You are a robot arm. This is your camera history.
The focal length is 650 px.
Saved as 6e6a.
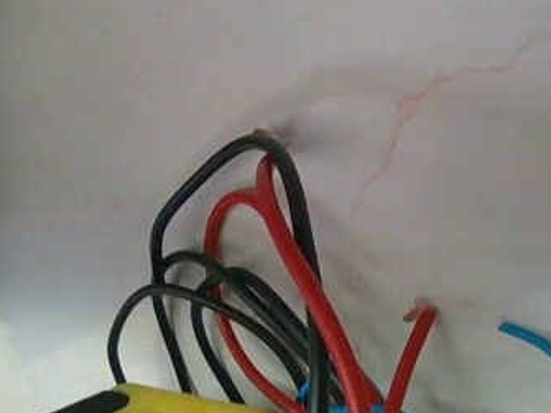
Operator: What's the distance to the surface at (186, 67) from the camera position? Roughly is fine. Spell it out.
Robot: one hundred fifty-nine millimetres
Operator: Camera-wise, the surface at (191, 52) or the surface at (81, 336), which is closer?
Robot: the surface at (191, 52)
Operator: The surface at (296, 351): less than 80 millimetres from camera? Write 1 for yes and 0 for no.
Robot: 0
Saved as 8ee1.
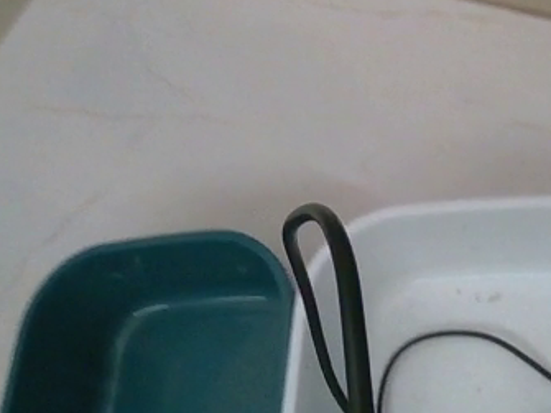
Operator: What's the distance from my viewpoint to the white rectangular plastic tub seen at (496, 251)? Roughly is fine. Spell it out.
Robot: three hundred five millimetres
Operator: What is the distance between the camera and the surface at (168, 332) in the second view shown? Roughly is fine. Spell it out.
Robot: three hundred ninety-seven millimetres
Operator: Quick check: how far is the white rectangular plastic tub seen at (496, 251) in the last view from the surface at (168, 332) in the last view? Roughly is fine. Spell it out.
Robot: two hundred two millimetres
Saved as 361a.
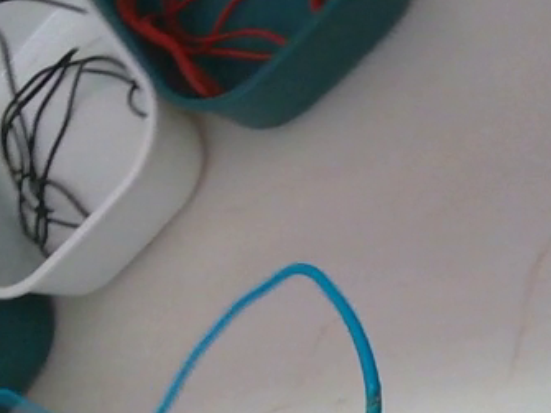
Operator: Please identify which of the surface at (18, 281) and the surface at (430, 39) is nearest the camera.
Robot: the surface at (430, 39)
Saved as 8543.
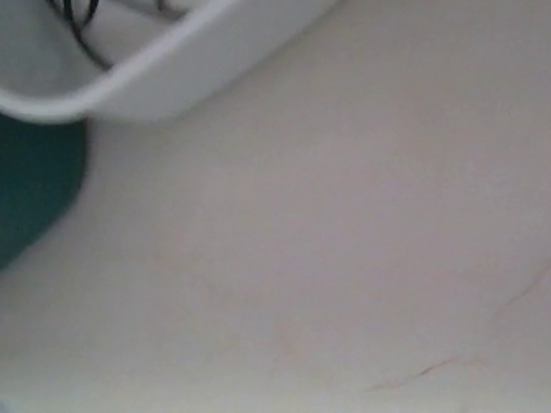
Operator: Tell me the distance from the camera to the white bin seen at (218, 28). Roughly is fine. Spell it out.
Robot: two hundred twelve millimetres
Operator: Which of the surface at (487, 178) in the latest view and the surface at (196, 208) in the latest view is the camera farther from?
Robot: the surface at (196, 208) in the latest view
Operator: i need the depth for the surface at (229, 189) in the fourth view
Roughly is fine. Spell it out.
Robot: two hundred seventy-three millimetres
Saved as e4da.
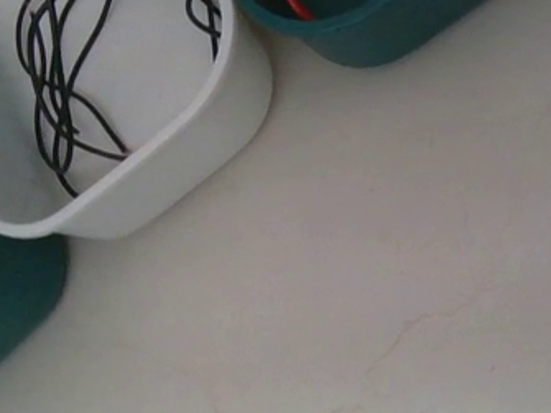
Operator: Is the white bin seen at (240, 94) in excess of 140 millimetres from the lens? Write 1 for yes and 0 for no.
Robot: 1
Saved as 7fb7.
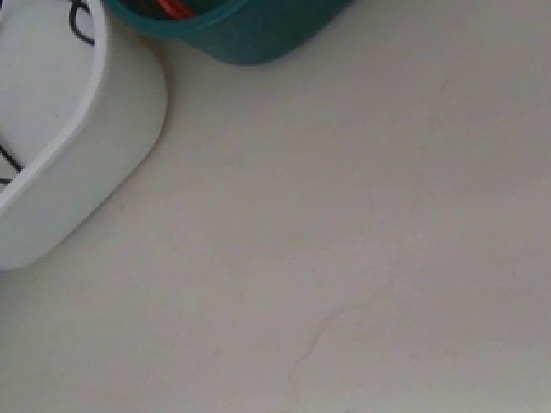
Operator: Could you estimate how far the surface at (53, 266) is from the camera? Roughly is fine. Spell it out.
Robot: three hundred fifty-five millimetres
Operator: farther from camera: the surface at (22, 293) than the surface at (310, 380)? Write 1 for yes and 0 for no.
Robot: 1
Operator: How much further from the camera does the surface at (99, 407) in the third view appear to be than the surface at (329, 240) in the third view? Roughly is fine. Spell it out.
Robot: fifty-six millimetres
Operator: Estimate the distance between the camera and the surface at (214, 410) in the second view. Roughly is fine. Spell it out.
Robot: three hundred sixty-three millimetres
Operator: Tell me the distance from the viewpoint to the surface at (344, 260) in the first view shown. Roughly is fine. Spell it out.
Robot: one hundred forty-three millimetres
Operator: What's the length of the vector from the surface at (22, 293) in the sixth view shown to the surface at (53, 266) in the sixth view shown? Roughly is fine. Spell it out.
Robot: twenty-five millimetres
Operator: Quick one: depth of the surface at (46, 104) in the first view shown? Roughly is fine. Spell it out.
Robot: two hundred eighteen millimetres
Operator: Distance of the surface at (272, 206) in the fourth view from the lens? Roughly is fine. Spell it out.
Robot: two hundred sixty-three millimetres
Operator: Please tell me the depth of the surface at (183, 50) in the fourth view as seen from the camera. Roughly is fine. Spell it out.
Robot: two hundred twelve millimetres
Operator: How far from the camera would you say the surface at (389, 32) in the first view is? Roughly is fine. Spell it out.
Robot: one hundred fourteen millimetres
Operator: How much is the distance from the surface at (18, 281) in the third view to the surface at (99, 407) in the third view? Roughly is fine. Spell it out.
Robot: ninety-two millimetres
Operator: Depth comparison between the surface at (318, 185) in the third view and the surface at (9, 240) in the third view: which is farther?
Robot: the surface at (9, 240) in the third view
